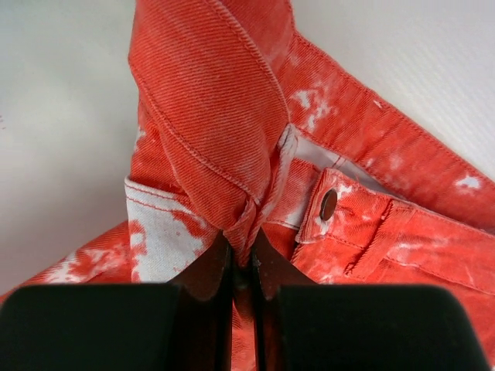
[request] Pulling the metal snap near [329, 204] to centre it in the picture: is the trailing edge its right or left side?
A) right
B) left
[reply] A
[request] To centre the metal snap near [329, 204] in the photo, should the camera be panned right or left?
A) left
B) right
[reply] B
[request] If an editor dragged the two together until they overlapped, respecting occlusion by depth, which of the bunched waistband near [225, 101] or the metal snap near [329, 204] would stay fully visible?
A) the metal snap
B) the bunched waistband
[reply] B
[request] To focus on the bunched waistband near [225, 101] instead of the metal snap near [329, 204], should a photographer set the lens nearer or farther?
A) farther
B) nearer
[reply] B
